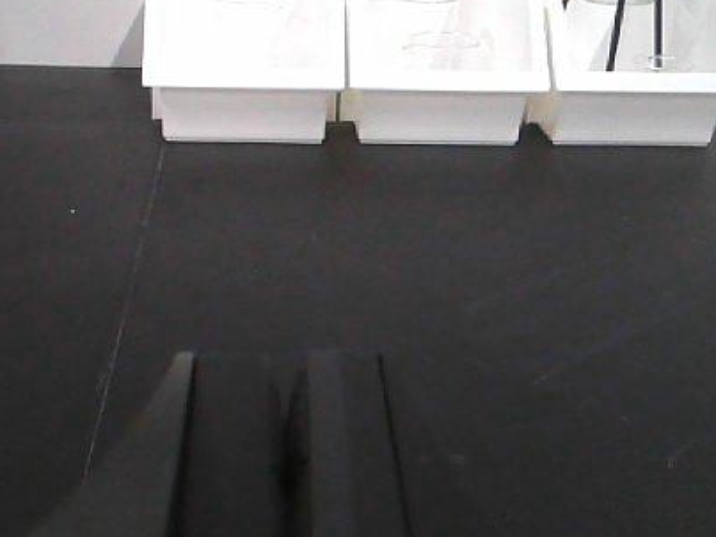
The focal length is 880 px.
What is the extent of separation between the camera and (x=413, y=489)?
91 mm

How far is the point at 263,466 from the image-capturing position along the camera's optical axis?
95 mm

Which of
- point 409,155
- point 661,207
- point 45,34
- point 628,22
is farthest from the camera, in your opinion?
point 45,34

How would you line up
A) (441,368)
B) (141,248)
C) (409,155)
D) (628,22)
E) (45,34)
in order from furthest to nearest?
(45,34) > (628,22) > (409,155) > (141,248) > (441,368)

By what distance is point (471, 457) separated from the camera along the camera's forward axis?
1.261ft

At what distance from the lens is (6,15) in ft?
2.650

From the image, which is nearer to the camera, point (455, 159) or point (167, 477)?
point (167, 477)

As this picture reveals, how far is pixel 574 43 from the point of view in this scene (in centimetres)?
74.6

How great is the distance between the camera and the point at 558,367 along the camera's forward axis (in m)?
0.447

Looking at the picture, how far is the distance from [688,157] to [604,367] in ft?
1.067

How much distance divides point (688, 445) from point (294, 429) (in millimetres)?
343

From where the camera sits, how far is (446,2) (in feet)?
2.777

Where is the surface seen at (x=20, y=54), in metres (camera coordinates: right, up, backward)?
(-0.331, 0.209, -0.828)

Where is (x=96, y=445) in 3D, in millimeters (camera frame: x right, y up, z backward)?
(-109, -74, -369)

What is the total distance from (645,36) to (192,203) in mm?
432

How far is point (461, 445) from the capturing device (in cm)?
39.1

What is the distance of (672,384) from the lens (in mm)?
442

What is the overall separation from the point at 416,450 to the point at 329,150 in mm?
596

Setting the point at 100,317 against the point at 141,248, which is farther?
the point at 141,248

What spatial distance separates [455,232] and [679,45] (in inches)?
13.26

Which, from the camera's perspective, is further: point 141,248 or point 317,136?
point 317,136

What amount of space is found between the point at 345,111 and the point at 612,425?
0.394 m

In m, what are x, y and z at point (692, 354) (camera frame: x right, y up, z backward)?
(0.167, -0.042, -0.466)
